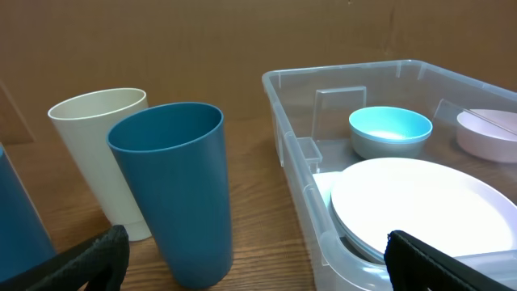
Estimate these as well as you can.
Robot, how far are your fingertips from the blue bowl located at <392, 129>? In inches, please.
Close to 16.2 in.
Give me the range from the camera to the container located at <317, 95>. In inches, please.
Depth: 18.0 in.
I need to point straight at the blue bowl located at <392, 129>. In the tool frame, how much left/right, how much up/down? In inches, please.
To line the gripper up with the blue bowl located at <392, 129> in its own frame, it should move 8.7 in to the right and 3.7 in down.
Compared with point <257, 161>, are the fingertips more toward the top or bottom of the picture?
The fingertips are closer to the bottom edge than point <257, 161>.
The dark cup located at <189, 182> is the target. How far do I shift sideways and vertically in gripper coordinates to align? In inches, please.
In the gripper frame, pointing the fingers straight at the dark cup located at <189, 182> calls for a shift of 2.0 in to the left and 1.3 in down.
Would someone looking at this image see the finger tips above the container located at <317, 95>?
No.
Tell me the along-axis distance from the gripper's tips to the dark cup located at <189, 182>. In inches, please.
Looks like 3.4 in.
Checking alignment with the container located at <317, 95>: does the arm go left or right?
Confirmed: right.
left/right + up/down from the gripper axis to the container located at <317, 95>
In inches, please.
It's 3.9 in to the right and 2.0 in down.
